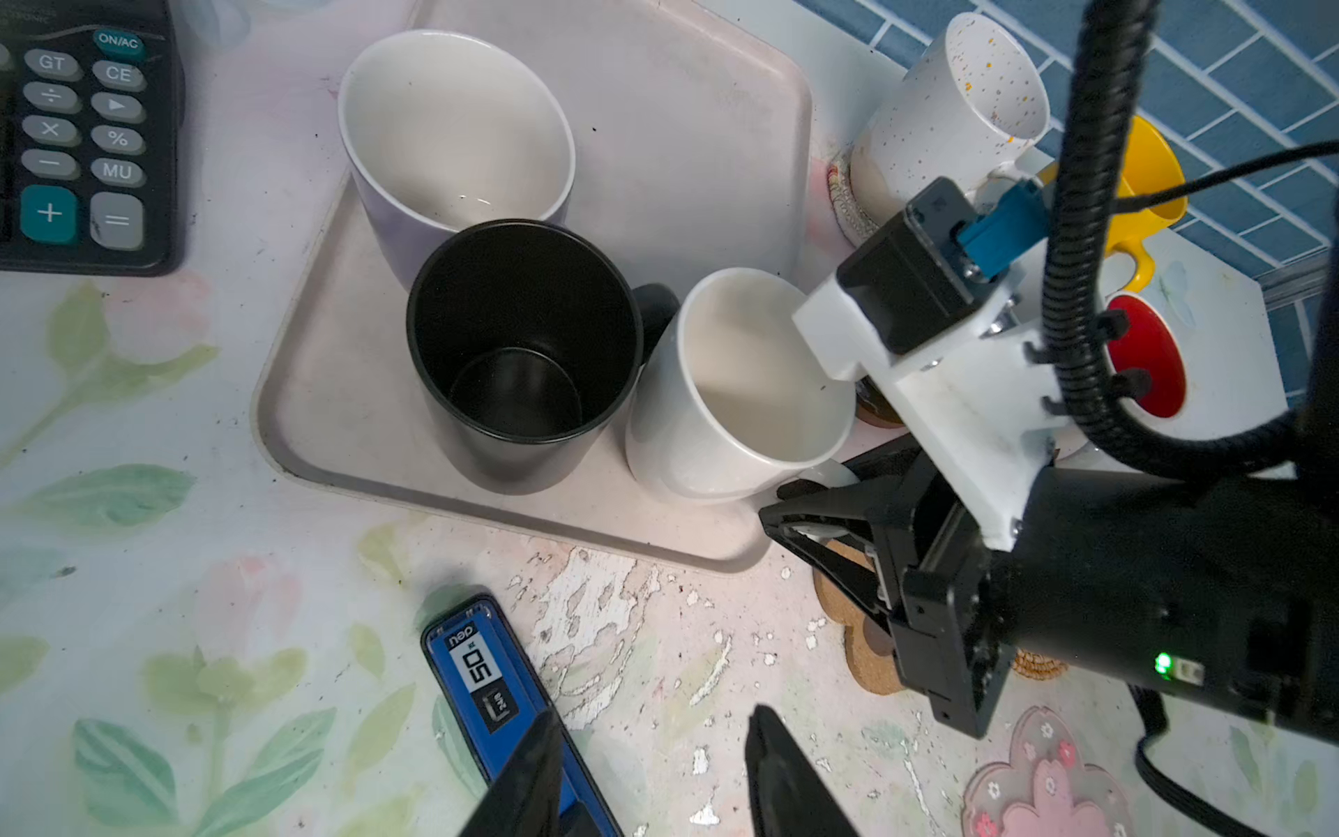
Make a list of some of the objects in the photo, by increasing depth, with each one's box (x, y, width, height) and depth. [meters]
pink flower coaster: [962, 707, 171, 130], 0.319 m
beige tray: [252, 0, 558, 571], 0.339 m

